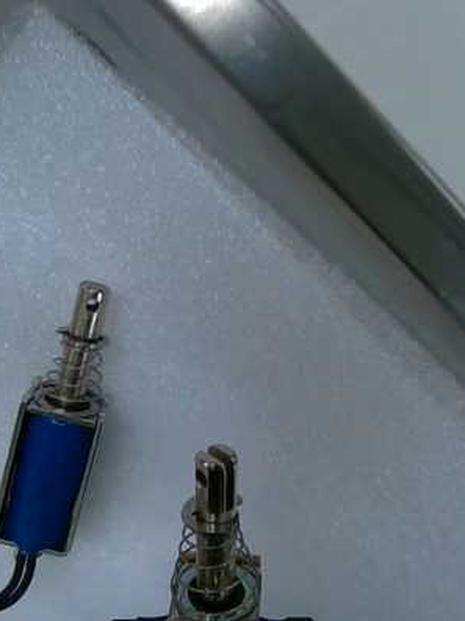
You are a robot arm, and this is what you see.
Is the surface at (356, 22) farther from the camera than the metal tray at (324, 97)? Write 1 for yes and 0 for no.
Answer:
1
Depth order question: does the surface at (58, 443) come after the surface at (50, 617) going away from the camera? Write 1 for yes and 0 for no.
Answer:
0
The surface at (2, 410) — depth in centimeters?
Answer:
12.1 cm
For the surface at (266, 133) and the surface at (196, 396), which is farther from the camera?
Answer:
the surface at (196, 396)
